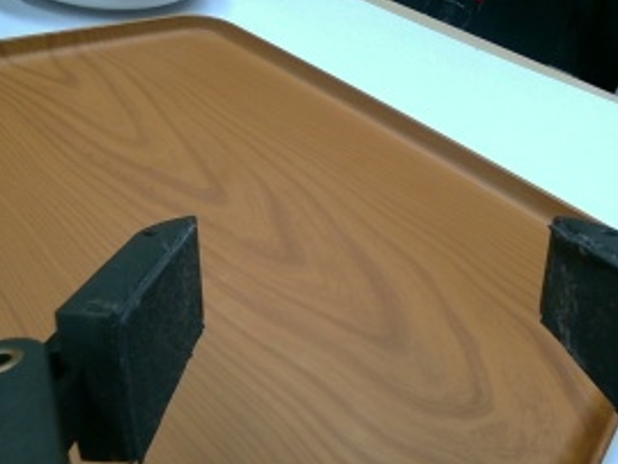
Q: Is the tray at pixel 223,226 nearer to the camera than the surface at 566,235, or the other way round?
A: The surface at 566,235.
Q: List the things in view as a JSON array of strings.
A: ["wood-grain tray", "white surface", "left gripper jaw", "right gripper jaw", "pale rounded object"]
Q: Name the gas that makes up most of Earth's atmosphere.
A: Nitrogen
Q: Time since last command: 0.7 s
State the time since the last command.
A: 0.7 s
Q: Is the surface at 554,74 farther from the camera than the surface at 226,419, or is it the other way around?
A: The surface at 554,74.
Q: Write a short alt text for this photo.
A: Open gripper above an empty wood-grain tray
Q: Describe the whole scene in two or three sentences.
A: A brown tray with a wood-grain pattern and a raised rim lies on a white surface. The two dark jaws of a gripper reach in from the left and right edges, with nothing held between them. Part of a pale, rounded object shows at the top left, and the top right corner is dark.
